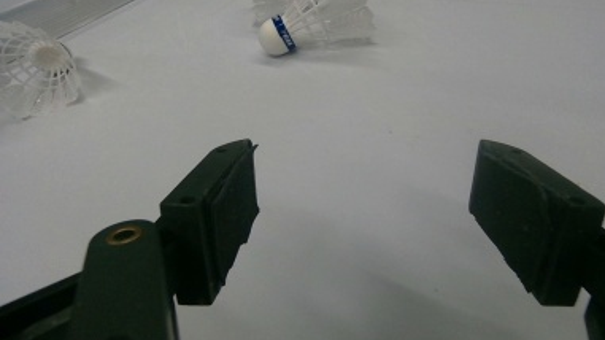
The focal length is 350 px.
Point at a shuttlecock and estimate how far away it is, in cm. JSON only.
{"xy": [37, 65], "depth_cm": 24.0}
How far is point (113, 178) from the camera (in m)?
0.182
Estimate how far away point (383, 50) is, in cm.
24.5
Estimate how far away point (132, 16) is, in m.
0.351
